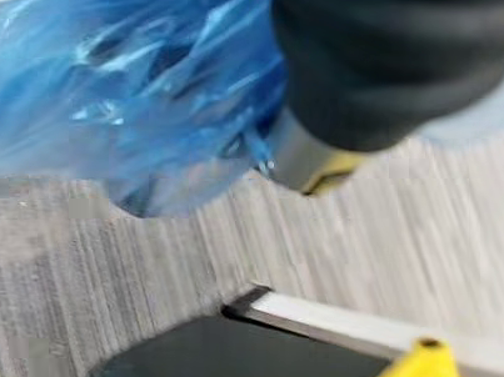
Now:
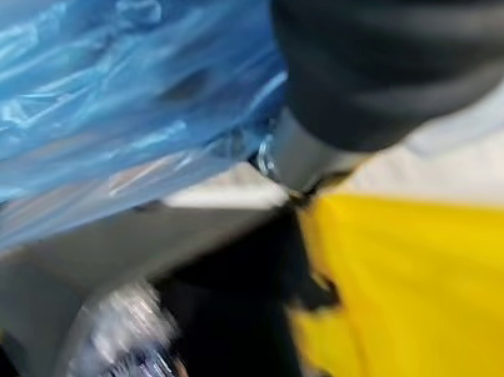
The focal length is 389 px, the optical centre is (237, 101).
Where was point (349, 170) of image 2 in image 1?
on the gripper
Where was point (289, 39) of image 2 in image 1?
on the gripper
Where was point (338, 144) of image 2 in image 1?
on the gripper
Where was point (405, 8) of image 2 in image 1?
on the gripper
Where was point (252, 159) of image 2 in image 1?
on the gripper
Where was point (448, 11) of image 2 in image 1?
on the gripper
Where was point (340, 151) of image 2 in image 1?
on the gripper
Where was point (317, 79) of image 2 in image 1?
on the gripper
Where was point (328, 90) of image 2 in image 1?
on the gripper
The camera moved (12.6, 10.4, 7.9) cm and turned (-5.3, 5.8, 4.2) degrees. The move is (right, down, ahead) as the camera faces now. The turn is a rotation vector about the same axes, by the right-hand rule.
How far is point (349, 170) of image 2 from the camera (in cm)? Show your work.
Match in image 1: it moves with the camera, so can't triangulate
Estimated depth: about 9.9 cm
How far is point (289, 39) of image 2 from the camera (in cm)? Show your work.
Match in image 1: it moves with the camera, so can't triangulate
Estimated depth: about 7.0 cm
